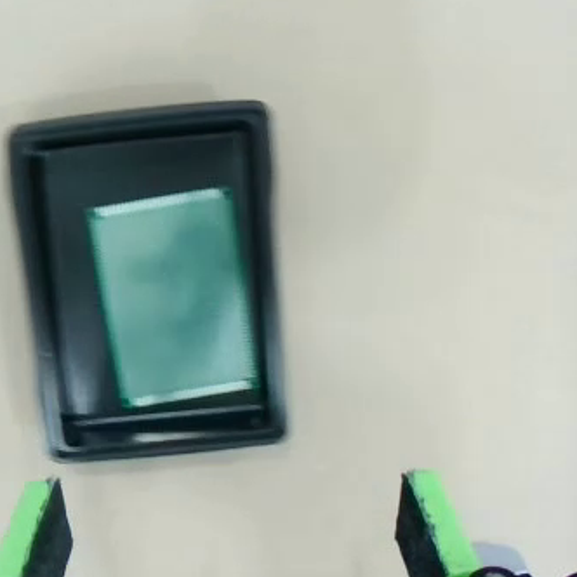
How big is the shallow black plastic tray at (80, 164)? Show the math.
True span ≈ 18.7 cm
Opposite edges: (135, 109), (166, 452)
Span in pixels = √((166 − 135)² + (452 − 109)²) = 344 px
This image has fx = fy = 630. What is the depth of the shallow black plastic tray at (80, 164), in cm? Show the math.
Distance = focal length × true span ÷ span in pixels = 630 × 18.7 ÷ 344 = 34.2 cm
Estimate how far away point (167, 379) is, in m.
0.362
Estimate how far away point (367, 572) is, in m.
0.405
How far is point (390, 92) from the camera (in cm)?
34.6
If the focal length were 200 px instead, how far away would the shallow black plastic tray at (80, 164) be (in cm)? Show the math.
Distance = focal length × true span ÷ span in pixels = 200 × 18.7 ÷ 344 = 10.9 cm
